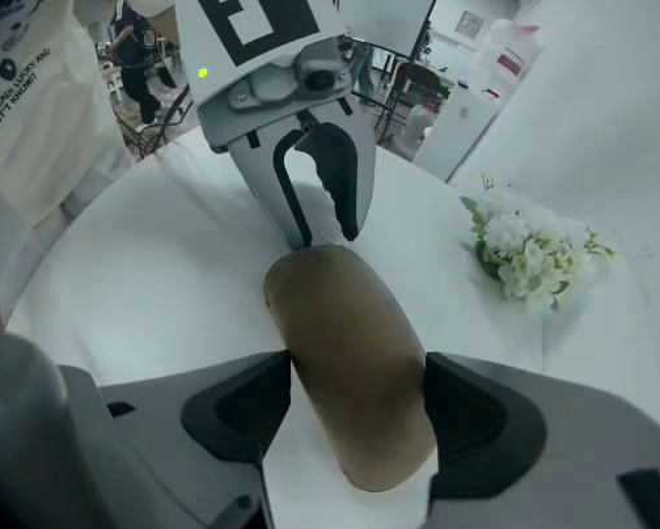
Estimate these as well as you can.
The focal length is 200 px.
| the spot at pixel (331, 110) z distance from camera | 115 millimeters. |
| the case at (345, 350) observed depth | 87 millimeters. |
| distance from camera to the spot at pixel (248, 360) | 78 millimeters. |
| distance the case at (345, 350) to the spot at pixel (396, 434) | 47 millimeters. |
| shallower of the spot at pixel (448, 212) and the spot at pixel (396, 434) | The spot at pixel (396, 434). |
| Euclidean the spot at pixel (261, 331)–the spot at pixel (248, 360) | 70 millimeters. |
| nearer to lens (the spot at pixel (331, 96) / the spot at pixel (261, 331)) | The spot at pixel (331, 96). |
